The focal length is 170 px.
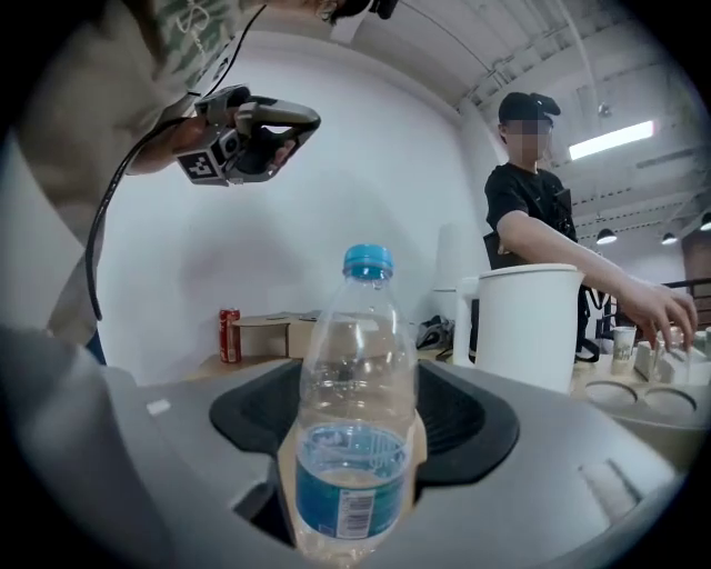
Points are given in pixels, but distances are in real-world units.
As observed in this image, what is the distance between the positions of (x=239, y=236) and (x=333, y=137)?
584mm

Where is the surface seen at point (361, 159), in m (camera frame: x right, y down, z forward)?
(0.018, -0.540, 0.649)

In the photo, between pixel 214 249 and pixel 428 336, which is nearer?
pixel 214 249

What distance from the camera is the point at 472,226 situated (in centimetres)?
95.2

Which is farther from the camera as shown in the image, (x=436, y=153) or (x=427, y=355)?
(x=436, y=153)

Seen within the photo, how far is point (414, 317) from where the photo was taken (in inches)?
26.74

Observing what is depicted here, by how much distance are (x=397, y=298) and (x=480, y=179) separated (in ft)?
3.95

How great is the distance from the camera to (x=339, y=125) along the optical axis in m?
0.62

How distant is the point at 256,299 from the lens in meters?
0.44

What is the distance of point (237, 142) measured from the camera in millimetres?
154

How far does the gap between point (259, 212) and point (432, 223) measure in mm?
765

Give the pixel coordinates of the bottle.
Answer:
(357, 368)

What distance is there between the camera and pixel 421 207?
765 millimetres

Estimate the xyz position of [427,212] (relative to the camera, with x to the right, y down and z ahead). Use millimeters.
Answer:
(350, -345, 777)

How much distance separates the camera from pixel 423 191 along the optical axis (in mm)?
787

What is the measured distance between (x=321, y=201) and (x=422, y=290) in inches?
21.65

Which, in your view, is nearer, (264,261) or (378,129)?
(264,261)

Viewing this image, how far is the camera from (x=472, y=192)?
3.348ft
